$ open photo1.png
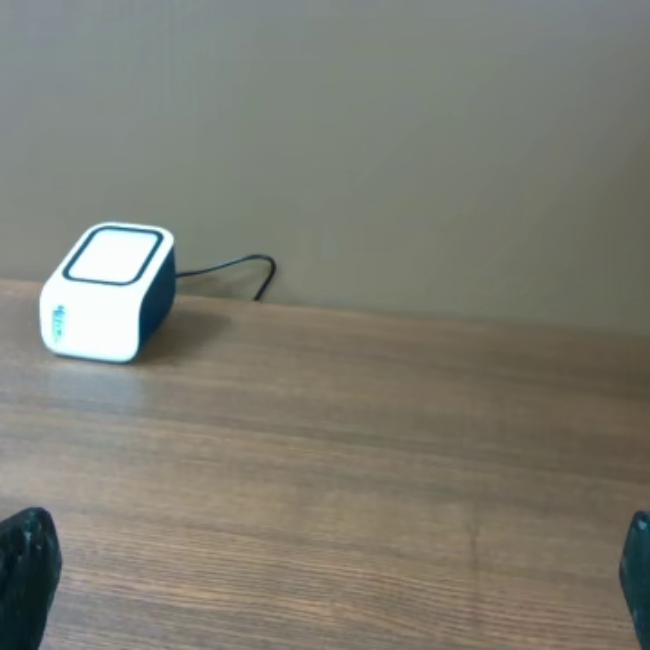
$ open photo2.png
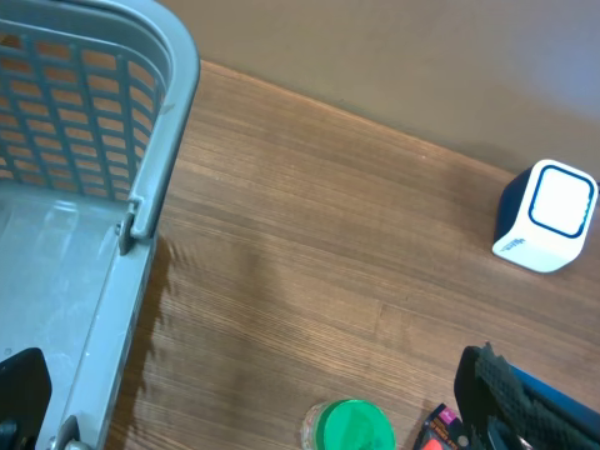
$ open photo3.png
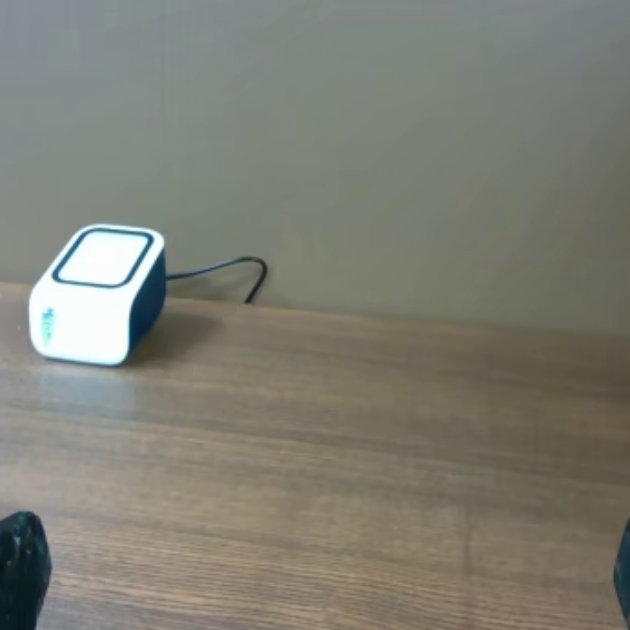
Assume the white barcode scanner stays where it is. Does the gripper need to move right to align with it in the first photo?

no

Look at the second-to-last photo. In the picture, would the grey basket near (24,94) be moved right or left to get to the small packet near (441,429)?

right

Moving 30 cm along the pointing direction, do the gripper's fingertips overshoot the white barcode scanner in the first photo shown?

no

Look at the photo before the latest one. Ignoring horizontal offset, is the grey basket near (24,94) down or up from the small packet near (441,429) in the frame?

up

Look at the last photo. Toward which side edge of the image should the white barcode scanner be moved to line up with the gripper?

right

